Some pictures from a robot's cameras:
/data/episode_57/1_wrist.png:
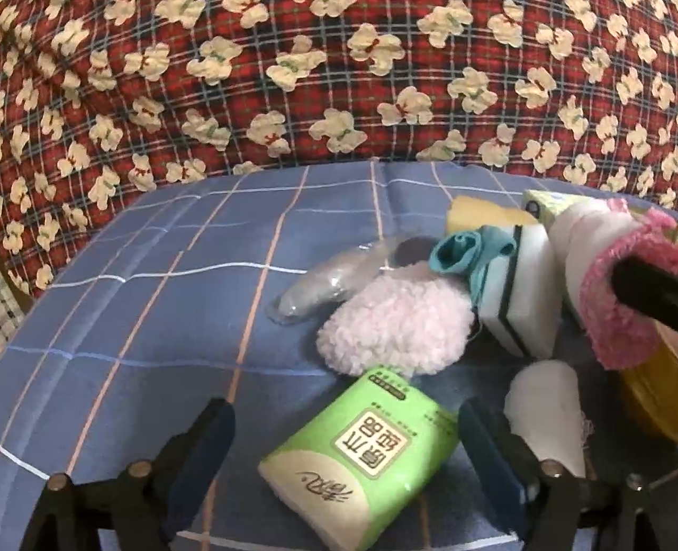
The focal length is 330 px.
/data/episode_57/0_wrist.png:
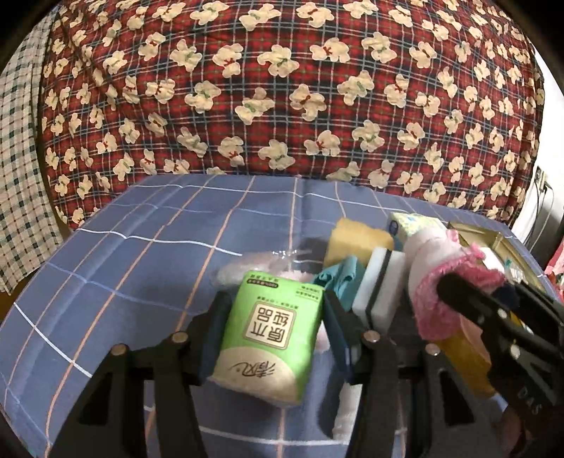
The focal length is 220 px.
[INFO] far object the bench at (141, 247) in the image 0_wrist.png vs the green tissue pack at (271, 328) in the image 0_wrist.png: the bench
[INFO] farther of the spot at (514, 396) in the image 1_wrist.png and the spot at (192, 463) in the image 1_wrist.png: the spot at (514, 396) in the image 1_wrist.png
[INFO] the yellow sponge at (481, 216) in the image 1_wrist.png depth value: 185 mm
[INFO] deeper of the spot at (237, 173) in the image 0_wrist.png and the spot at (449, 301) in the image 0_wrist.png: the spot at (237, 173) in the image 0_wrist.png
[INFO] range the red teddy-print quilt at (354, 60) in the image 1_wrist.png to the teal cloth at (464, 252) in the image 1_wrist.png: 345 mm
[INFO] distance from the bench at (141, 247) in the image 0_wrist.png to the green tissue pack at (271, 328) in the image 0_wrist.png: 220 mm
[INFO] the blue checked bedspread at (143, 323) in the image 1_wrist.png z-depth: 195 mm
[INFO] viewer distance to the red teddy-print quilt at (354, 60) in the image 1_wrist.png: 351 mm
